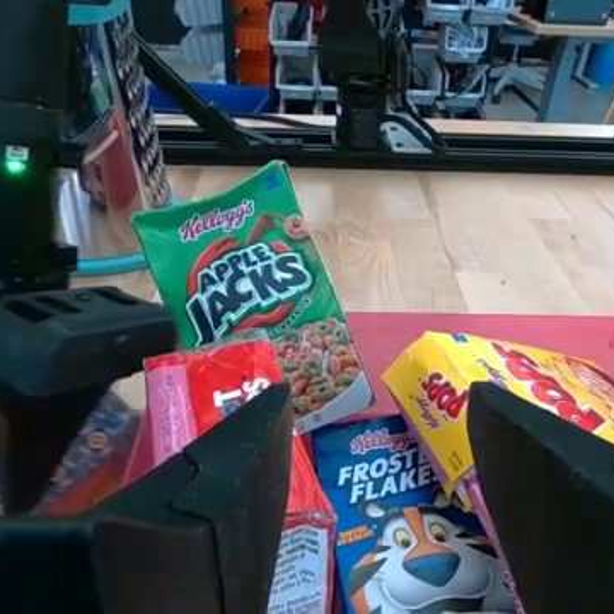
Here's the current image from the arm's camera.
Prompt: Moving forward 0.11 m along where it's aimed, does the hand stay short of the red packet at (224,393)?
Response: no

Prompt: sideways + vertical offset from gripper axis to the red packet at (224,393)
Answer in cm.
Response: left 4.1 cm / down 2.5 cm

